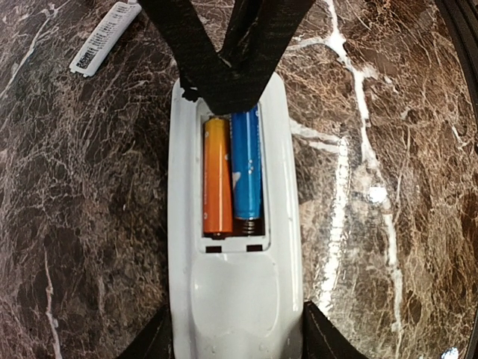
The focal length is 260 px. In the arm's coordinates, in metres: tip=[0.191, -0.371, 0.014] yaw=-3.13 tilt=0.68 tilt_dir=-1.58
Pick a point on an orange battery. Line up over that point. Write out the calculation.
Orange battery: pixel (216, 177)
Spot straight below the gripper: (239, 316)
Error right in the image ≈ -0.007 m
Error up in the image ≈ 0.053 m
Image right, in the arm's axes = (cos(yaw), sin(yaw)) = (cos(-3.13), sin(-3.13)) = (-1.000, -0.012)
Image up, in the arm's axes = (-sin(yaw), cos(yaw)) = (0.012, -1.000)
Move = error right × image right + error up × image up = -0.007 × (-1.000, -0.012) + 0.053 × (0.012, -1.000) = (0.008, -0.053) m
Target = tip + move = (0.191, -0.371) + (0.008, -0.053) = (0.199, -0.424) m
Distance to move = √(0.008² + (-0.053)²) = 0.054 m
Lined up to begin with (within 0.02 m)? 0.054 ≥ 0.02, so no
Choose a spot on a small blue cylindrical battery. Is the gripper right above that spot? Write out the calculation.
Small blue cylindrical battery: pixel (244, 123)
Spot straight below the gripper: (239, 316)
Error right in the image ≈ 0.003 m
Error up in the image ≈ 0.072 m
Image right, in the arm's axes = (cos(yaw), sin(yaw)) = (cos(-3.13), sin(-3.13)) = (-1.000, -0.012)
Image up, in the arm's axes = (-sin(yaw), cos(yaw)) = (0.012, -1.000)
Move = error right × image right + error up × image up = 0.003 × (-1.000, -0.012) + 0.072 × (0.012, -1.000) = (-0.002, -0.072) m
Target = tip + move = (0.191, -0.371) + (-0.002, -0.072) = (0.189, -0.443) m
Distance to move = √((-0.002)² + (-0.072)²) = 0.072 m
Lined up (within 0.02 m)? 0.072 ≥ 0.02, so no
